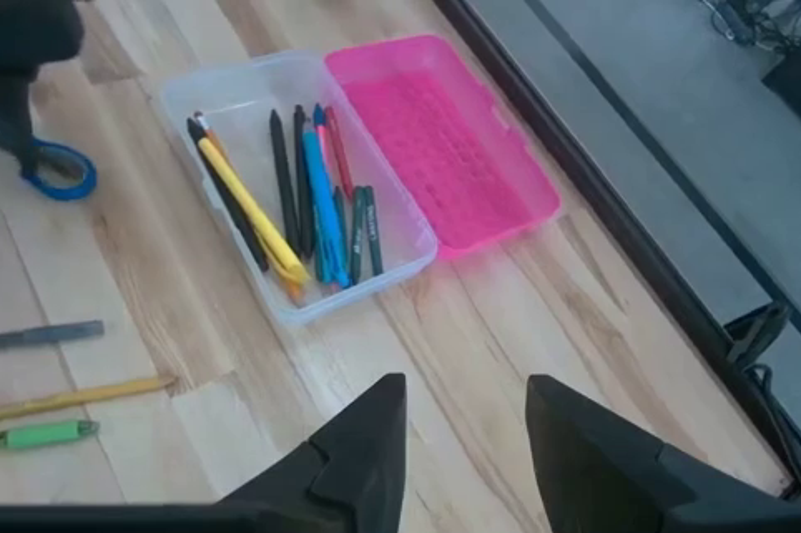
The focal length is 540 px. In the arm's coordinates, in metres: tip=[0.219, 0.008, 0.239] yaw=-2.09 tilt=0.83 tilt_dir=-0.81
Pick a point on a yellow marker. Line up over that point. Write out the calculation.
Yellow marker: at (291, 268)
Spot straight below the gripper: (310, 499)
Gap right in the picture ≈ -0.026 m
Gap up in the picture ≈ 0.153 m
Picture right, in the arm's axes = (cos(yaw), sin(yaw)) = (cos(-2.09), sin(-2.09)) = (-0.496, -0.868)
Picture up, in the arm's axes = (-sin(yaw), cos(yaw)) = (0.868, -0.496)
Move = gap right × picture right + gap up × picture up = -0.026 × (-0.496, -0.868) + 0.153 × (0.868, -0.496) = (0.146, -0.053) m
New position = tip + move = (0.219, 0.008) + (0.146, -0.053) = (0.365, -0.045) m
Distance to move = √(0.146² + (-0.053)²) = 0.155 m
Lined up before moving (within 0.02 m)? 0.155 ≥ 0.02, so no
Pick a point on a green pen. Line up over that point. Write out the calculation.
Green pen: at (40, 437)
Spot straight below the gripper: (310, 499)
Gap right in the picture ≈ -0.156 m
Gap up in the picture ≈ 0.029 m
Picture right, in the arm's axes = (cos(yaw), sin(yaw)) = (cos(-2.09), sin(-2.09)) = (-0.496, -0.868)
Picture up, in the arm's axes = (-sin(yaw), cos(yaw)) = (0.868, -0.496)
Move = gap right × picture right + gap up × picture up = -0.156 × (-0.496, -0.868) + 0.029 × (0.868, -0.496) = (0.103, 0.121) m
New position = tip + move = (0.219, 0.008) + (0.103, 0.121) = (0.322, 0.129) m
Distance to move = √(0.103² + 0.121²) = 0.159 m
Lined up before moving (within 0.02 m)? 0.159 ≥ 0.02, so no
